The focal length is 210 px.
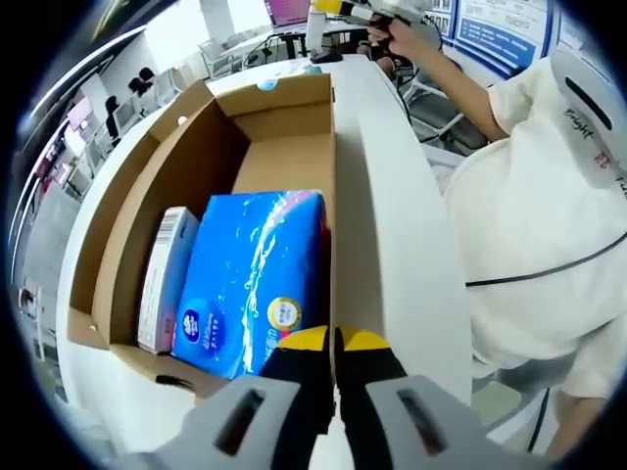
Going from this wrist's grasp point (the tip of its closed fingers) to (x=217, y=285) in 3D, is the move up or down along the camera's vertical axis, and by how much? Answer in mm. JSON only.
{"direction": "up", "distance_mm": 20}

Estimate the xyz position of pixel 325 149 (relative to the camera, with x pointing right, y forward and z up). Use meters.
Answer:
(-0.005, 0.245, 0.111)

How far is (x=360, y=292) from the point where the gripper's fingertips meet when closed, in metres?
0.05

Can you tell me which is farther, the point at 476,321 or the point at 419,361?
the point at 476,321

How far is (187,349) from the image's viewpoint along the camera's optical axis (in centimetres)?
9.6

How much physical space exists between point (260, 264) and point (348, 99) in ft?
1.14

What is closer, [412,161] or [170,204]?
[170,204]

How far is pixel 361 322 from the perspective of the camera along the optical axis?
15.7cm

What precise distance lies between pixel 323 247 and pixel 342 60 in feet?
2.14

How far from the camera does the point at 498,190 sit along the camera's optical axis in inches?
7.03

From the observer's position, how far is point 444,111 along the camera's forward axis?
3.057 feet

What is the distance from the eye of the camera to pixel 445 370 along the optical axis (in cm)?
12.8

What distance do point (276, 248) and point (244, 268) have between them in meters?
0.02

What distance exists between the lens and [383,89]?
1.133ft

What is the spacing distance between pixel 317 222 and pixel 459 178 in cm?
21.2

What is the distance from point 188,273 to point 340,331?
0.11 metres

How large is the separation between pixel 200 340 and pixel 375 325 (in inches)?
5.16

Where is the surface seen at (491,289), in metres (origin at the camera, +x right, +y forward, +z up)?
(0.167, 0.160, -0.054)

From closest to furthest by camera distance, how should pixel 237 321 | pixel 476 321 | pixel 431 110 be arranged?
pixel 237 321
pixel 476 321
pixel 431 110

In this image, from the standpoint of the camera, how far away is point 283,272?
11.7cm

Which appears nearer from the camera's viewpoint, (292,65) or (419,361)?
(419,361)

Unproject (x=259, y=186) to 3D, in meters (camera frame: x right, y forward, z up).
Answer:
(-0.082, 0.226, 0.059)

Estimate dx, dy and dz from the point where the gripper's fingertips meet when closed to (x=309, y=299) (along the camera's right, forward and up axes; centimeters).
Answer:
(-1.0, -0.6, 1.4)

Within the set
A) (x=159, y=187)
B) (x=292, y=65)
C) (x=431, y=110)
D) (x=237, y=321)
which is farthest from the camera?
(x=431, y=110)

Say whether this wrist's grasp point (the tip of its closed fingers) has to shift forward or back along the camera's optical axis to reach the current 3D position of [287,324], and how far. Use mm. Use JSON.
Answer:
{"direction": "back", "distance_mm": 20}

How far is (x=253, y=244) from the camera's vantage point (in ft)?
0.41

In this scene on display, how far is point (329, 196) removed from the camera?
0.21 meters
